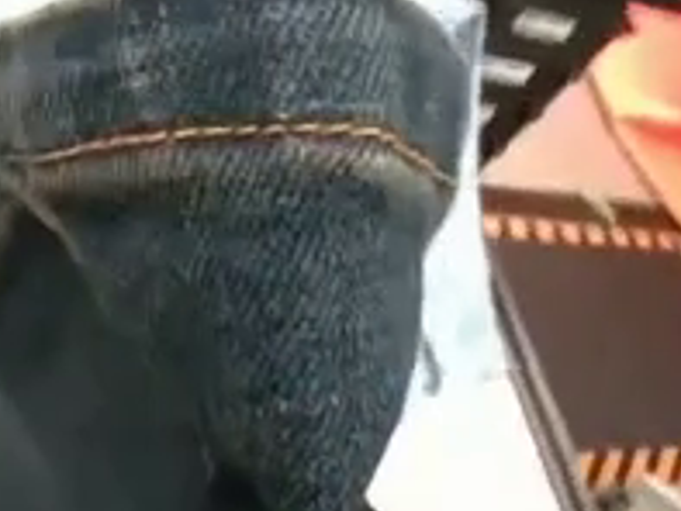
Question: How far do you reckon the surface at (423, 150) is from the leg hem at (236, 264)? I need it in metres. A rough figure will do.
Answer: about 0.02 m

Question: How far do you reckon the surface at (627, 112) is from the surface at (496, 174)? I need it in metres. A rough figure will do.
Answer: about 0.64 m

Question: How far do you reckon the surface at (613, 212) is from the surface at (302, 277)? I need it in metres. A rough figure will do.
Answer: about 2.51 m

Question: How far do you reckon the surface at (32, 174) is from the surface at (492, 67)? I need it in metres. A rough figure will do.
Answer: about 0.72 m

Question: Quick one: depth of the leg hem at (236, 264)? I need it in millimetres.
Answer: about 101 mm

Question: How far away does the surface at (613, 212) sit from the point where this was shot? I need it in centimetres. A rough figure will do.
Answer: about 255 cm

